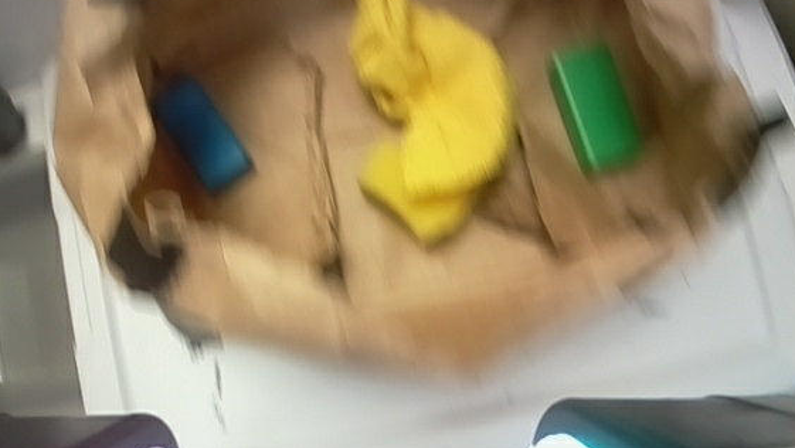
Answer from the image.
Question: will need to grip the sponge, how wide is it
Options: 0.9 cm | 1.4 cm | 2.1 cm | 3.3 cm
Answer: 3.3 cm

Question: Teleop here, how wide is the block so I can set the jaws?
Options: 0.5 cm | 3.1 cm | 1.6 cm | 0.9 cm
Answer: 3.1 cm

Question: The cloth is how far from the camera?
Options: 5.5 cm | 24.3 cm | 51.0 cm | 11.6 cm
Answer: 24.3 cm

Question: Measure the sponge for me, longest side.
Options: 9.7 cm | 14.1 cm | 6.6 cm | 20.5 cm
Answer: 6.6 cm

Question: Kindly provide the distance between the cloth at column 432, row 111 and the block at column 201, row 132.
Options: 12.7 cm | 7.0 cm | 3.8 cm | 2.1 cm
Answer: 12.7 cm

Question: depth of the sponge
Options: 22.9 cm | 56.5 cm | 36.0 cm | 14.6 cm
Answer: 22.9 cm

